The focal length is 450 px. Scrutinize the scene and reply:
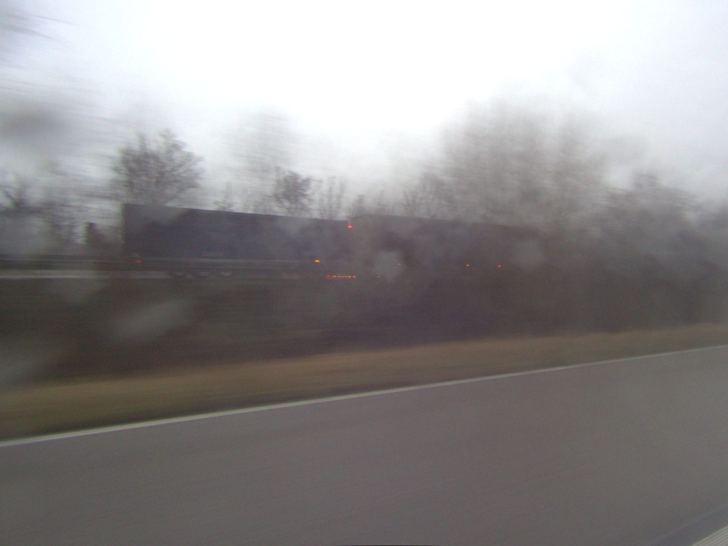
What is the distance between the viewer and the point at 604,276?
49.7 feet

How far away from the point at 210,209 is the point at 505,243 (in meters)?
9.09

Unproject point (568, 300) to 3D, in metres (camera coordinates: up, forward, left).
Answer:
(-0.87, 14.10, -6.63)

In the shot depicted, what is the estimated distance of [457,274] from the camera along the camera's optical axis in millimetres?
12423

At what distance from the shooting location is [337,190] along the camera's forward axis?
46.6 feet

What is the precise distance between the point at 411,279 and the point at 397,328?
1857 mm

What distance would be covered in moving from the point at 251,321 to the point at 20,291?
17.9 feet

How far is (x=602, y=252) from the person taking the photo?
49.1 feet

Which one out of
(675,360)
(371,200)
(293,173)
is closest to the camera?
(675,360)

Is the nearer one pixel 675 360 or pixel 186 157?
pixel 675 360

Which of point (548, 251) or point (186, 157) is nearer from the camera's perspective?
point (186, 157)

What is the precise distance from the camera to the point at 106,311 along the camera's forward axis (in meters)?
8.82

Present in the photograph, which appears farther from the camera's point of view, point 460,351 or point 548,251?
point 548,251

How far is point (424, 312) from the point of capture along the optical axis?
39.3 ft

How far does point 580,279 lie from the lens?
47.9 feet

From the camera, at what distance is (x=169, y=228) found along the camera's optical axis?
541 inches

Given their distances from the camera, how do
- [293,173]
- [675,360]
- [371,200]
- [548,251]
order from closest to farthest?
1. [675,360]
2. [371,200]
3. [293,173]
4. [548,251]

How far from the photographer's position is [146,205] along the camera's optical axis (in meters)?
11.6

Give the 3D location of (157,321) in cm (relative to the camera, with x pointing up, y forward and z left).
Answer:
(-101, 986, 438)

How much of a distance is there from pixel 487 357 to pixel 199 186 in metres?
9.87

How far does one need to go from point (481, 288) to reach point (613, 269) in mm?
6321

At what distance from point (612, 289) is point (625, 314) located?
103 cm

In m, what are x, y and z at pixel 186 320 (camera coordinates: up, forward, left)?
(-0.99, 10.05, 3.86)
